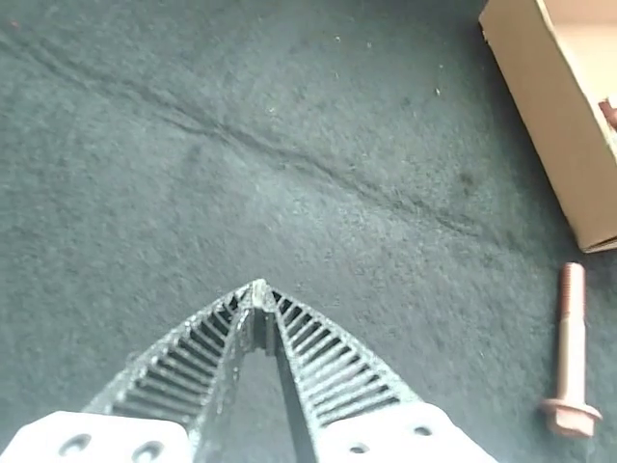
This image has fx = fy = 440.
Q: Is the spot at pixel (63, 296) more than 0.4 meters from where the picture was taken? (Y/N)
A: N.
